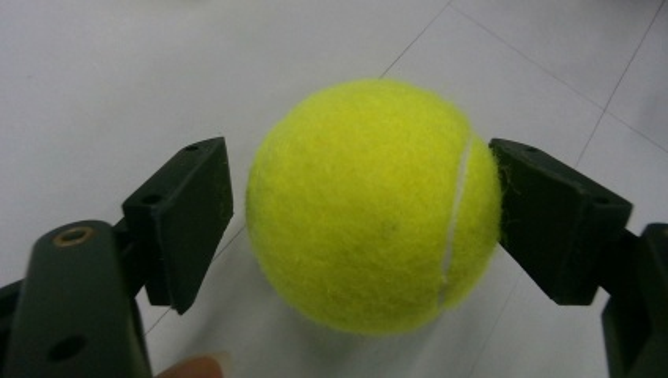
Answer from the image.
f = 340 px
Prompt: If you measured straight from the surface at column 394, row 79 to the surface at column 3, row 207 with a ruler, what would you get? I need it in centimetres. Roughly is fine.
Response: About 15 centimetres, straight-line.

Prompt: Would you say the surface at column 49, row 126 is behind the surface at column 481, row 100, depth-wise, from the camera's view? (Y/N)
Response: N

Prompt: Which object, the surface at column 394, row 79 or the surface at column 191, row 265, has more distance to the camera?
Response: I think the surface at column 394, row 79.

Prompt: Measure the straight-line distance from the surface at column 278, row 96 to the surface at column 191, row 265. I need it in centimetres. Roughly is fine.
Response: roughly 8 centimetres

Prompt: Guess how far the surface at column 3, row 207 is from the lens. I need it in centimetres. Roughly is fine.
Response: Looks like 11 centimetres.

